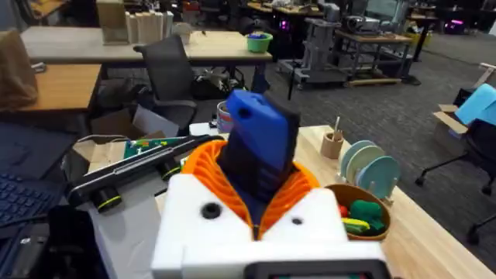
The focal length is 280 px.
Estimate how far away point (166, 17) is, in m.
2.177
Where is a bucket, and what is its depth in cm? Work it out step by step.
Pixel: (257, 45)
Opposite edges: (247, 42), (269, 42)
Size in the image = 269 - 247 = 22 px
Actual size ≈ 17.3 cm
Depth = focal length * actual size / size in the image = 280 * 17.3 / 22 = 220.2 cm
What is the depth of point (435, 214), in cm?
201.7
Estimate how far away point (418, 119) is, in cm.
350.2
